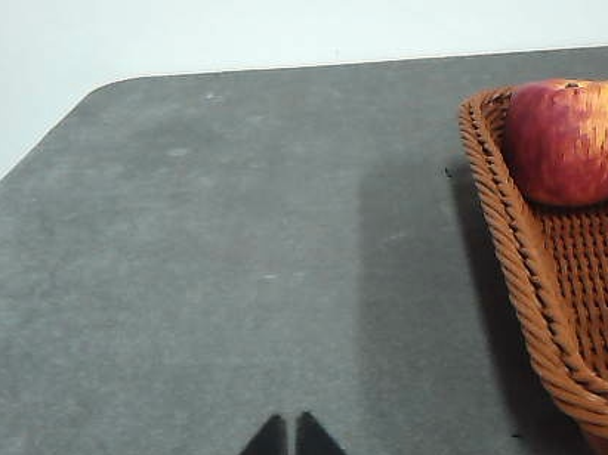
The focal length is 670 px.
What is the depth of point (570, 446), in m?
0.261
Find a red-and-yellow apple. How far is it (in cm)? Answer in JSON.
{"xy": [568, 127], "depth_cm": 35.4}
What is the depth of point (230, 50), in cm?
70.8
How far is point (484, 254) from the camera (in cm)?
37.9
